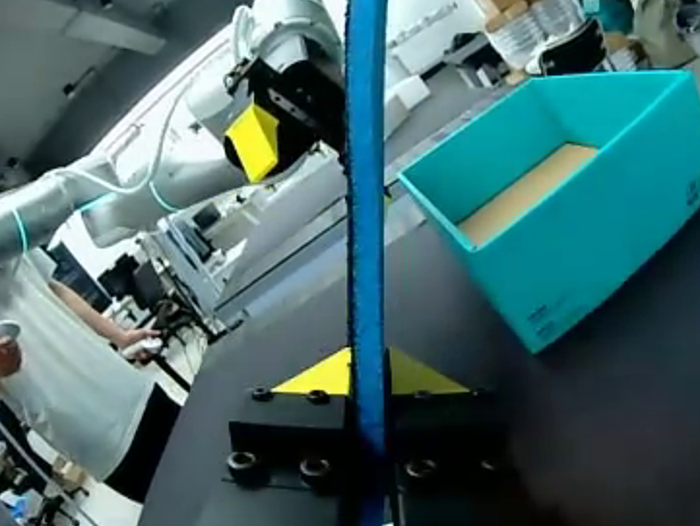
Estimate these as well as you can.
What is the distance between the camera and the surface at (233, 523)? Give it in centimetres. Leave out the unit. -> 6.0
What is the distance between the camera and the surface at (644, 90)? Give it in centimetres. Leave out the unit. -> 34.6
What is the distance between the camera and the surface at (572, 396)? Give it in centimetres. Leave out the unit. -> 29.7
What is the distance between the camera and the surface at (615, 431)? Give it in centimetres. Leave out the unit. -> 24.2
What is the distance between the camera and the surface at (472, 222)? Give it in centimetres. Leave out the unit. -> 65.8
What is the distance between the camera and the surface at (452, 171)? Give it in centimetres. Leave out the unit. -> 65.0
